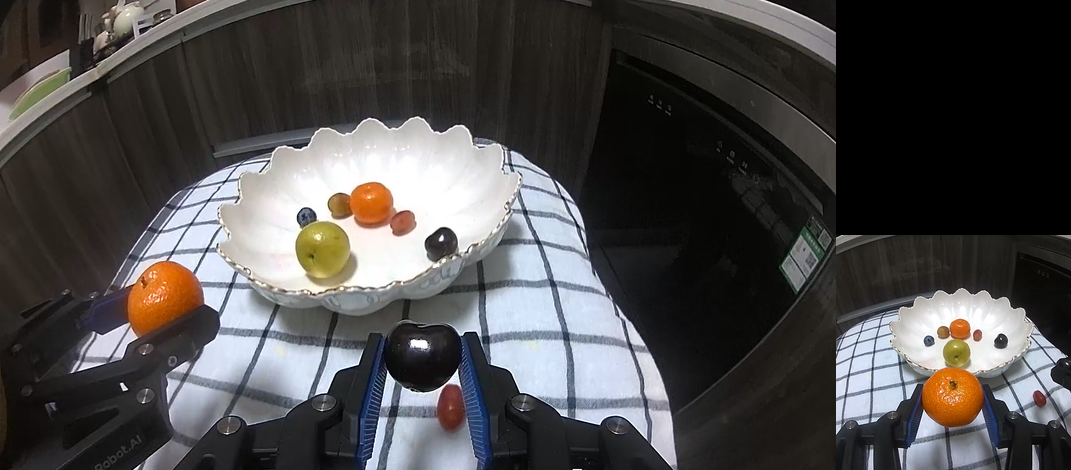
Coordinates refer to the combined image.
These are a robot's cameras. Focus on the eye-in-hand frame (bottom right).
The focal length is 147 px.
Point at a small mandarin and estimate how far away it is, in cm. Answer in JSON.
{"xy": [959, 328], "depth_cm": 30.7}
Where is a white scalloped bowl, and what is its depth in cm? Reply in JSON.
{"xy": [911, 321], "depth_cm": 33.0}
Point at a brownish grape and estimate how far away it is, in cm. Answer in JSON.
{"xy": [943, 331], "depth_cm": 31.6}
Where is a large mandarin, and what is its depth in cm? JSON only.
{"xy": [952, 397], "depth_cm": 9.0}
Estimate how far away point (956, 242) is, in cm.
54.0
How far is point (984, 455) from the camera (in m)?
0.15
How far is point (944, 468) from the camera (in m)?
0.14
